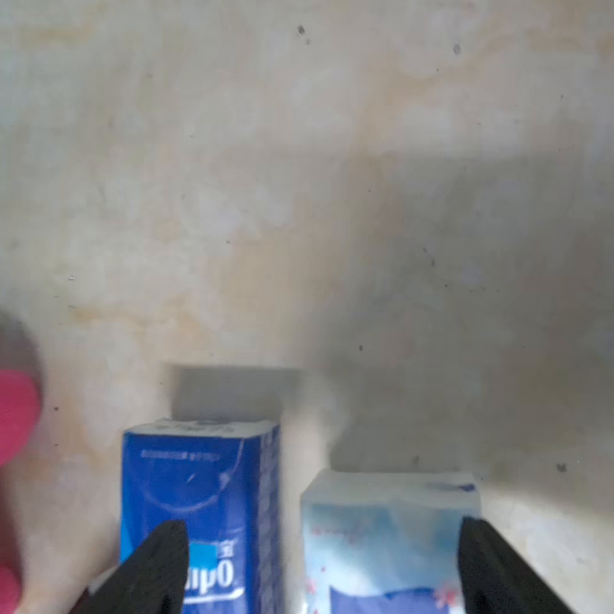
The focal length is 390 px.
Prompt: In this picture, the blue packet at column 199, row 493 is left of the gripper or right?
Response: left

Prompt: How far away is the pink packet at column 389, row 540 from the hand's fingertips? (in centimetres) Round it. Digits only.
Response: 3

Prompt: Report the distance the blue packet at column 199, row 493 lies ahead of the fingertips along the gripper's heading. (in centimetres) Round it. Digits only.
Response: 3

